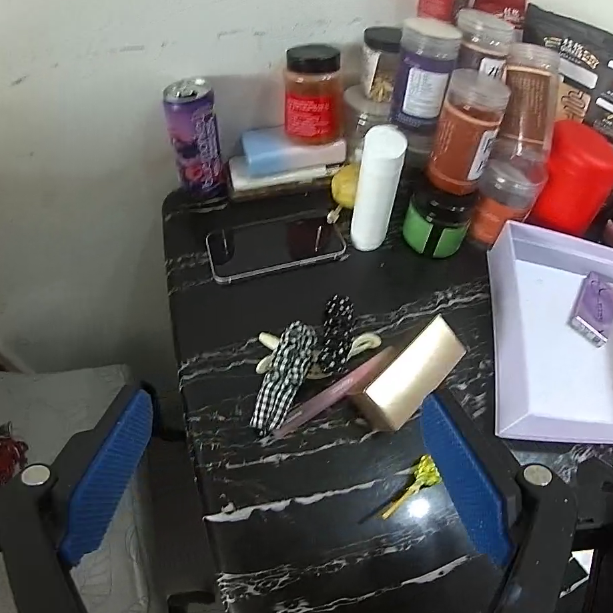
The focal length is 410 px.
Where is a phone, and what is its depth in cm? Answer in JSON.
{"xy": [245, 251], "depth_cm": 44.4}
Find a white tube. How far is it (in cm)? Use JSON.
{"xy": [385, 146], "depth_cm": 35.6}
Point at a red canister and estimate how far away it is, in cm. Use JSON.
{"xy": [582, 164], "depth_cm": 33.9}
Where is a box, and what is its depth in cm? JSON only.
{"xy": [549, 389], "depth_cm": 33.7}
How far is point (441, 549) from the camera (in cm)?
26.2
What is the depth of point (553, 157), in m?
0.37
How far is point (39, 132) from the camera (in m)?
0.40
